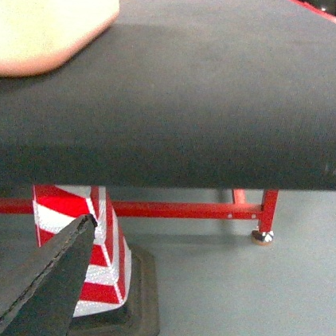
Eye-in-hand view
the box located at [21, 9] L/R of the fingertips:
Left.
forward end effector travel left to the box located at [21, 9]:
177mm.
Tool tip up/down in camera frame to the box located at [21, 9]:
Up.
